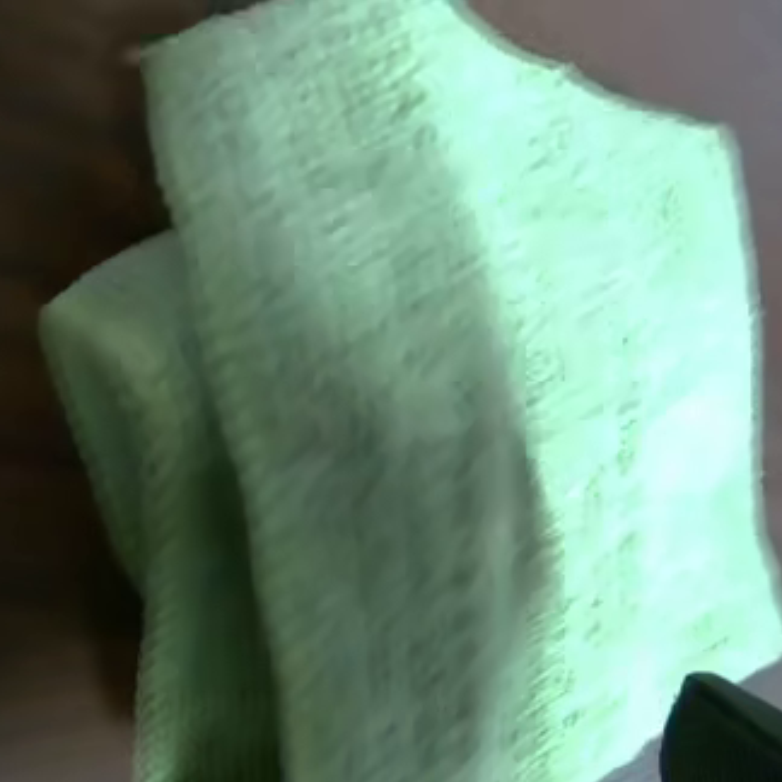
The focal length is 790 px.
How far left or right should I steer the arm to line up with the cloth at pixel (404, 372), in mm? 14 mm to the right.
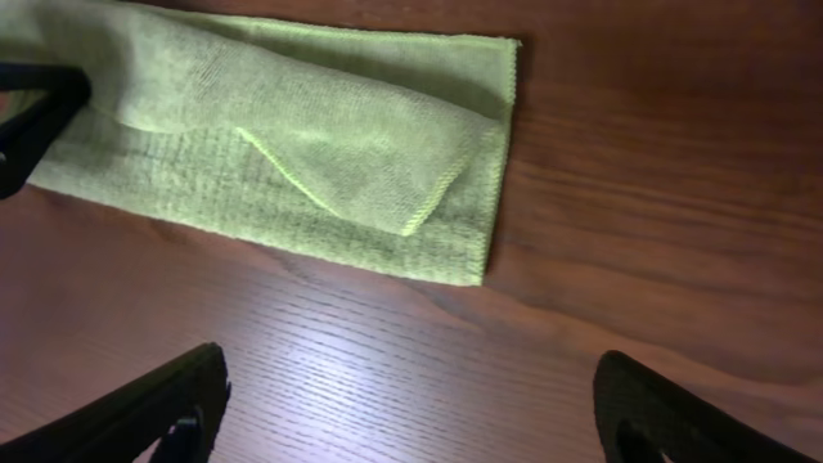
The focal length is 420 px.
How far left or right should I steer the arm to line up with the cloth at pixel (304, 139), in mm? 56 mm to the left.
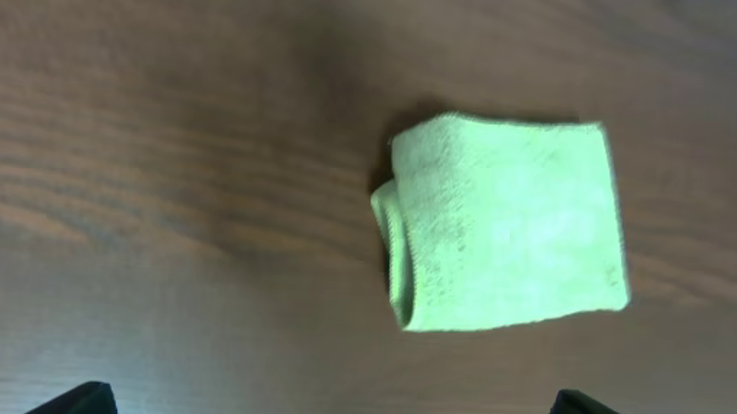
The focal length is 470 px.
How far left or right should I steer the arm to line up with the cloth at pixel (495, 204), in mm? 96 mm to the right.
